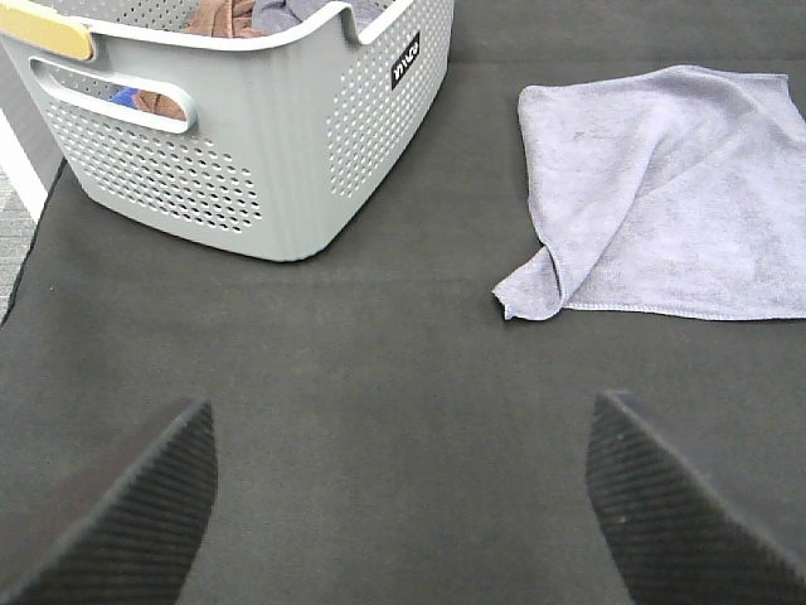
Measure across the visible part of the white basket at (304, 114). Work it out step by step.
Real size ≈ 29.0 cm
Edge pixels: (52, 130), (414, 130)
Size in pixels = 414 − 52 = 362 px
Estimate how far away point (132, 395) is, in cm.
41.1
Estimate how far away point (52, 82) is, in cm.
41.5
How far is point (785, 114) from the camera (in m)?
0.63
